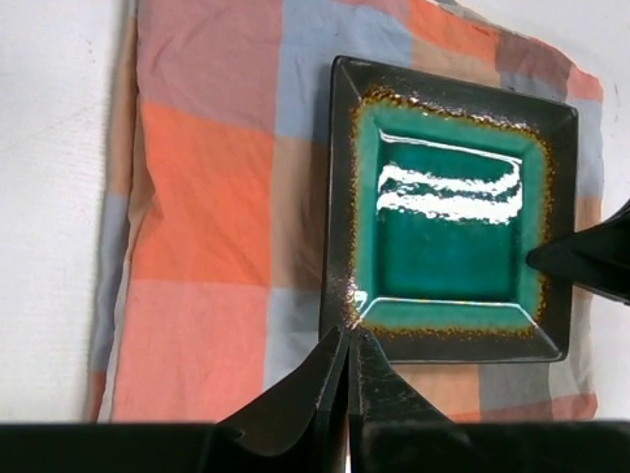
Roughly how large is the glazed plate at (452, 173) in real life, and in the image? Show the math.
Physical size: about 20.9 cm
Edges: (443, 361), (456, 80)
Size in the image = sqrt((456 - 443)^2 + (361 - 80)^2) = 281 px
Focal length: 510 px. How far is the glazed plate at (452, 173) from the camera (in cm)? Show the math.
Distance = focal length * physical size / size in the image = 510 * 20.9 / 281 = 37.9 cm
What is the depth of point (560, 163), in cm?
41.0
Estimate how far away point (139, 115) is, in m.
0.290
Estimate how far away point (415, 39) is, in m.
0.405
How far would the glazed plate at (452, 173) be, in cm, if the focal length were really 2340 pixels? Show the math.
Distance = focal length * physical size / size in the image = 2340 * 20.9 / 281 = 174.0 cm
